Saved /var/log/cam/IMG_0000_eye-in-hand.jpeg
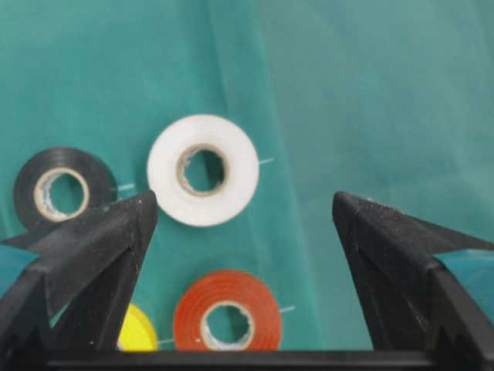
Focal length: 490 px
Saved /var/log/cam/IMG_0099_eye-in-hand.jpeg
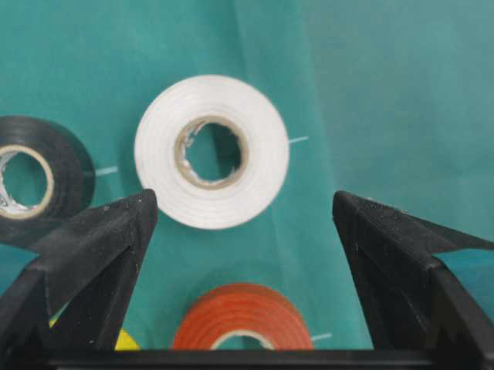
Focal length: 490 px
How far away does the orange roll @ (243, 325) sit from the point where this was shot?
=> Approximately 0.255 meters
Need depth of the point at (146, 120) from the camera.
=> Approximately 0.251 meters
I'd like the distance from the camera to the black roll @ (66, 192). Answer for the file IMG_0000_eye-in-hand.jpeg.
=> Approximately 0.363 meters
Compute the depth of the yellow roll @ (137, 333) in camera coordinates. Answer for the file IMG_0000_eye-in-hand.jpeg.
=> Approximately 0.344 meters
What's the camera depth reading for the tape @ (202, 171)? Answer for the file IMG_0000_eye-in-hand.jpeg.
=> Approximately 0.362 meters
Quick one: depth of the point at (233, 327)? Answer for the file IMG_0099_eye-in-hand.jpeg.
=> Approximately 0.255 meters
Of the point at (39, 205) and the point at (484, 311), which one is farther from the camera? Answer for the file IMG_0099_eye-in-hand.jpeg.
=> The point at (39, 205)
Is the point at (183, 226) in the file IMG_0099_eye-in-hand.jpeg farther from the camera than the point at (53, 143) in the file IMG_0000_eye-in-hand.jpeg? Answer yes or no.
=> No
